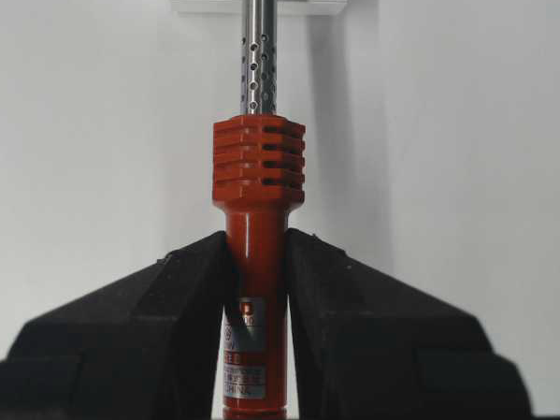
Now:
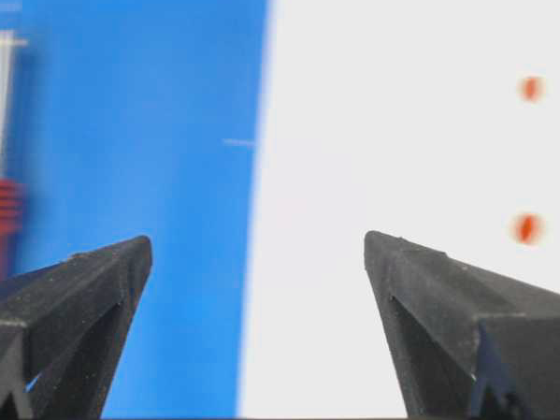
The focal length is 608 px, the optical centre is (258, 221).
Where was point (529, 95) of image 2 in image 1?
out of view
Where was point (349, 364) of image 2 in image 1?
out of view
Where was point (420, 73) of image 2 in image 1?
out of view
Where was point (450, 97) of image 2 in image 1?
out of view
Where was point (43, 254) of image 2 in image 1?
out of view
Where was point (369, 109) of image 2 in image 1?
out of view
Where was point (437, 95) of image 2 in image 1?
out of view
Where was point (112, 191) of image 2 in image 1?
out of view
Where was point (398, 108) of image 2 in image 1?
out of view
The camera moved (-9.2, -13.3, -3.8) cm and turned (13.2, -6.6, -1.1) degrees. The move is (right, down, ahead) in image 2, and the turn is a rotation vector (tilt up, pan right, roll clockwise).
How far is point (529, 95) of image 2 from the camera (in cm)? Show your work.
In image 1: out of view, so can't triangulate
Depth by eye: about 27.3 cm
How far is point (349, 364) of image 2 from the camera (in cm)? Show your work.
In image 1: out of view, so can't triangulate
Depth by eye: about 26.2 cm
